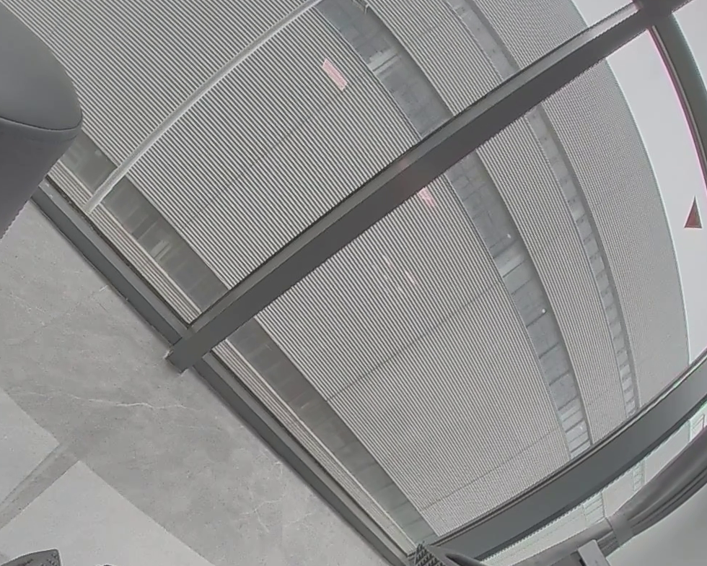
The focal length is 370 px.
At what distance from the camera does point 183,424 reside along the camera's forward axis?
2.568 ft

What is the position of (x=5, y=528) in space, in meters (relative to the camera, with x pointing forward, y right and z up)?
(0.262, -0.424, -0.300)

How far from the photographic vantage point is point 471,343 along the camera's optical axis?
1.213m

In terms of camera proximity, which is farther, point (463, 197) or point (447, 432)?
point (447, 432)

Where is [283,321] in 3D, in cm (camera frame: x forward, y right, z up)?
(108.1, -20.0, -11.0)

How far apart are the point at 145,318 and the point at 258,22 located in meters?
0.868

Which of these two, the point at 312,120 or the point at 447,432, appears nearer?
the point at 312,120

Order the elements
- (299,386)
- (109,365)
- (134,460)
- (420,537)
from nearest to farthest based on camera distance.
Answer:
1. (134,460)
2. (109,365)
3. (299,386)
4. (420,537)

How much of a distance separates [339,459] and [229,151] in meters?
1.064

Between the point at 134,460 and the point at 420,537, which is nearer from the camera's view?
the point at 134,460

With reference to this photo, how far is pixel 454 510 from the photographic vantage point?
1.443 m

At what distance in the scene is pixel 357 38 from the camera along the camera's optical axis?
0.942 metres

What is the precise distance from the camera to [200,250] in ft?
3.278

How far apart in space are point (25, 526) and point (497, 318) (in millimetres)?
1285

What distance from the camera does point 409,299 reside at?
1.133 m

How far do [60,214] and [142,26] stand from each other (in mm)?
565

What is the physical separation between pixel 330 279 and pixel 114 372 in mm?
625

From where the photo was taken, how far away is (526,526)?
136.6cm

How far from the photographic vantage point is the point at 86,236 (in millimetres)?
865

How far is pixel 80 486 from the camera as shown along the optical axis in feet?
1.371

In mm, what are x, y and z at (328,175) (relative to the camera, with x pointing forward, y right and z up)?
(1010, -58, 284)

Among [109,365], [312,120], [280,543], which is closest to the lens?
[109,365]

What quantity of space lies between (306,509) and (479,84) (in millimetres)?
1339
